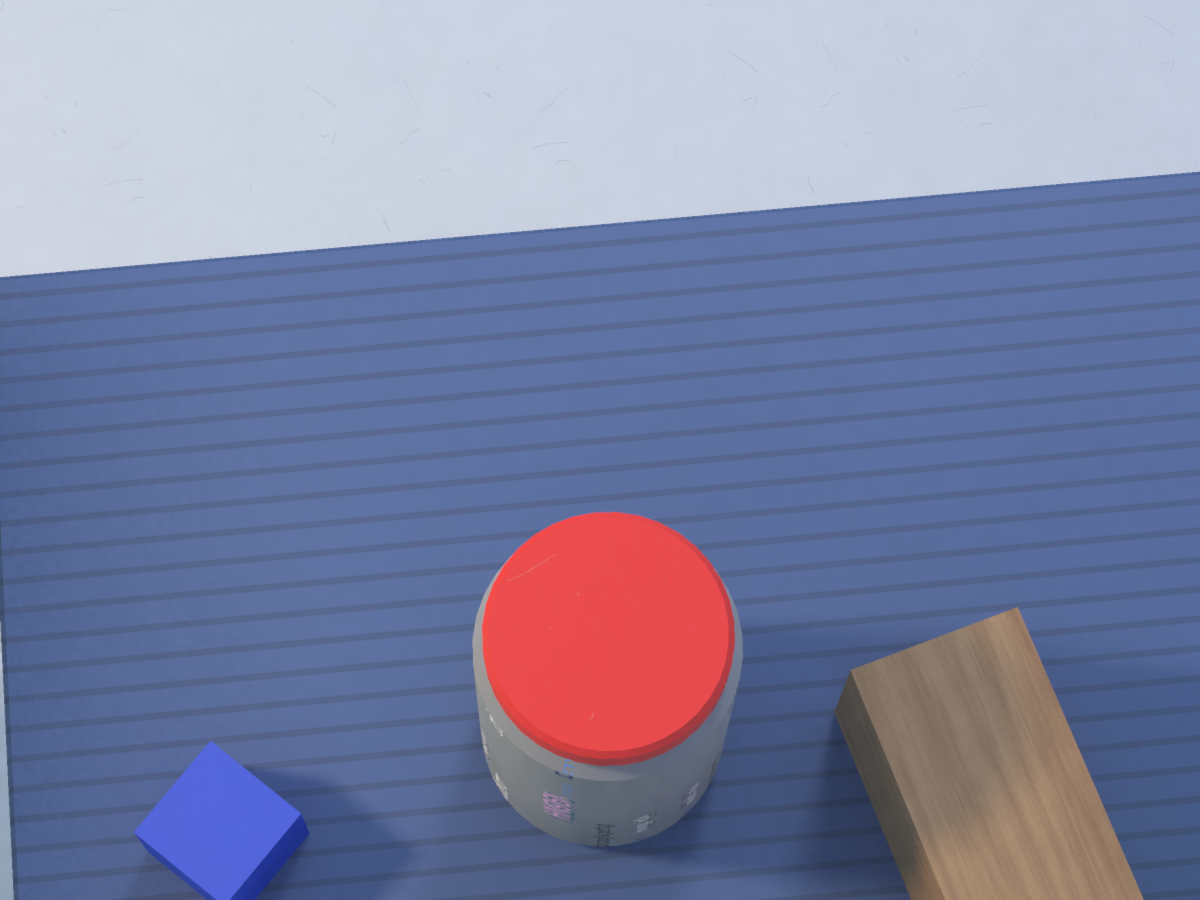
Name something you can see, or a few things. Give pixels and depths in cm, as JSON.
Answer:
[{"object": "jar", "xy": [605, 677], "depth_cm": 98.9}]

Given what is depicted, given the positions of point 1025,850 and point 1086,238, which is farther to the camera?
point 1086,238

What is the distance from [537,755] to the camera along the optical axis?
100.1 cm

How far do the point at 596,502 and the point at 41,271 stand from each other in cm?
76.9

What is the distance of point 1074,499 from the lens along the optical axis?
3.799 ft

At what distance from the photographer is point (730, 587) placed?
114.8cm

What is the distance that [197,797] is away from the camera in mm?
1085

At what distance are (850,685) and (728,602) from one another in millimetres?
100

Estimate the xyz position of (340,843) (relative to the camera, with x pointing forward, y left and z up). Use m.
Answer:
(1.121, 0.088, -0.133)

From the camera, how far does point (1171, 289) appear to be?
1180 mm

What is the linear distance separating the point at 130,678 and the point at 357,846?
0.321ft

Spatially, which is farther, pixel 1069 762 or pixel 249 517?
pixel 249 517

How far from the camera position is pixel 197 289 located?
1.176 metres

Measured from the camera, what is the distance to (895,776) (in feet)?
3.484

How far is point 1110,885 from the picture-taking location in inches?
41.46

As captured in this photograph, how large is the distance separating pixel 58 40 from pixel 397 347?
0.781 metres

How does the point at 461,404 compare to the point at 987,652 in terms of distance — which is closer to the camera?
the point at 987,652

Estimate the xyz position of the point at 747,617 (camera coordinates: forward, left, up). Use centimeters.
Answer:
(114.5, -5.1, -5.8)
